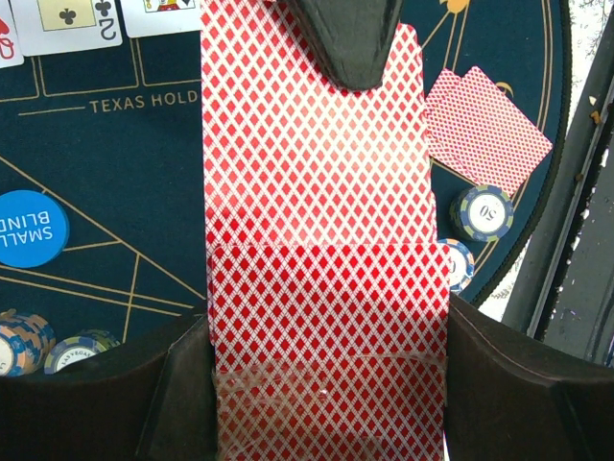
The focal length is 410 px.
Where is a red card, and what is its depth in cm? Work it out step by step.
Location: (484, 132)
Edges: (446, 97), (526, 178)
Size in the image = sqrt((526 - 446)^2 + (178 - 97)^2) = 114 px
True size: about 8.7 cm
Depth = focal length * true size / size in the image = 410 * 8.7 / 114 = 31.3 cm
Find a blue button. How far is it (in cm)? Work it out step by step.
Location: (24, 220)
Edges: (24, 190), (24, 267)
Size in the image = 267 - 190 = 77 px
True size: about 4.9 cm
Depth = focal length * true size / size in the image = 410 * 4.9 / 77 = 26.1 cm
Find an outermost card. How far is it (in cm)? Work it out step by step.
Location: (63, 26)
Edges: (17, 27), (119, 27)
Size in the image = 119 - 17 = 102 px
True size: about 6.3 cm
Depth = focal length * true size / size in the image = 410 * 6.3 / 102 = 25.3 cm
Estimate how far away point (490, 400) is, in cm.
8.4
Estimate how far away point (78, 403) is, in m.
0.05
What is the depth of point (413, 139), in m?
0.11
